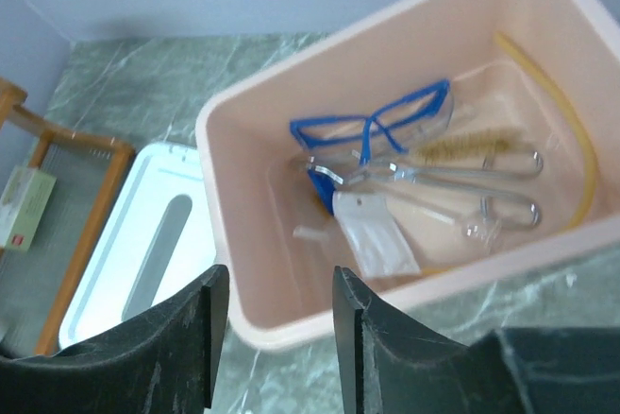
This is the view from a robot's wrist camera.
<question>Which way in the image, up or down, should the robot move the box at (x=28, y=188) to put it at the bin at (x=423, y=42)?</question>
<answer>Up</answer>
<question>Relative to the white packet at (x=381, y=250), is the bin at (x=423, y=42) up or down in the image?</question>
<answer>Up</answer>
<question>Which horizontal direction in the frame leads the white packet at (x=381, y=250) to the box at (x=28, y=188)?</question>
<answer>Left</answer>
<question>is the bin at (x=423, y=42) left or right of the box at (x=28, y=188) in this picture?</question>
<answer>Right</answer>
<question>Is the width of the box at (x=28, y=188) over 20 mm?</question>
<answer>Yes</answer>
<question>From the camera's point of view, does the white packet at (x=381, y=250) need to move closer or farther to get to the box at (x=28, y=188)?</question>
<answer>Farther</answer>
